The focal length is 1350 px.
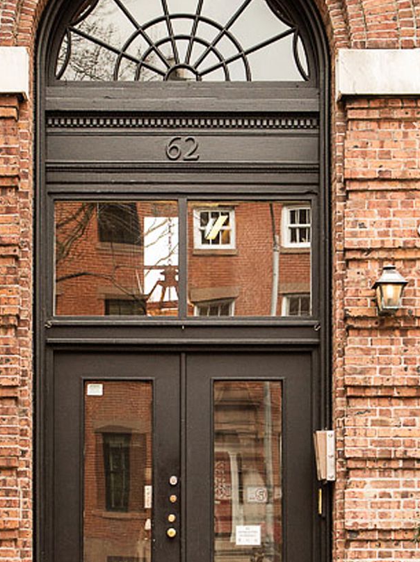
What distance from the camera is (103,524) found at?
32.5ft

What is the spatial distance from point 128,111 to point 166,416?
230cm

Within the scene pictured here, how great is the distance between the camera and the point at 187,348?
395 inches

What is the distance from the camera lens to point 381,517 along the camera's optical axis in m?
9.43

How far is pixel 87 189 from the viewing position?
10119mm

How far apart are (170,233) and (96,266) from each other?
613mm

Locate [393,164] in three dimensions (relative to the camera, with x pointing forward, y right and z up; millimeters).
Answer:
(9748, 1320, 835)

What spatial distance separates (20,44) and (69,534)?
3.59 metres

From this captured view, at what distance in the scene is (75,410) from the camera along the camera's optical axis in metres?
9.96

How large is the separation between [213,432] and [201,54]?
2.87 m

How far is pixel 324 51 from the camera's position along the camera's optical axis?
10227 mm

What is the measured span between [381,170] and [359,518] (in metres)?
2.48

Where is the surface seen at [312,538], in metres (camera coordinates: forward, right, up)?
(9.87, 0.75, -1.89)

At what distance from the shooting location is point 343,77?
9744mm

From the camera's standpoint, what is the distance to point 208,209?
33.4 feet

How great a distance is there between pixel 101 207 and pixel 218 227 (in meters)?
0.90

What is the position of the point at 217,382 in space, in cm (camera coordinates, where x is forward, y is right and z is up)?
(1007, 5, -76)

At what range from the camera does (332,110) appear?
33.0 ft
